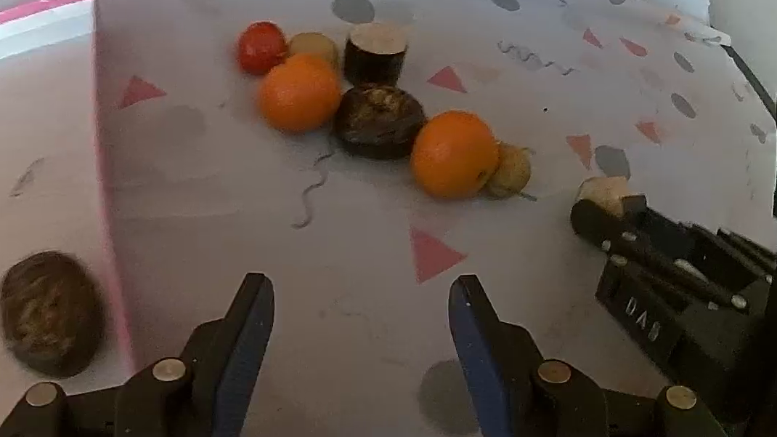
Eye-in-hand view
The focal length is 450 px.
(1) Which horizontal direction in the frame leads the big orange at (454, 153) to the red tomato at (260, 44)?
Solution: left
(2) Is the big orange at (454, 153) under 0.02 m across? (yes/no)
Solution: no
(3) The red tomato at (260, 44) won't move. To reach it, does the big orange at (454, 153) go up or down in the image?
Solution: up
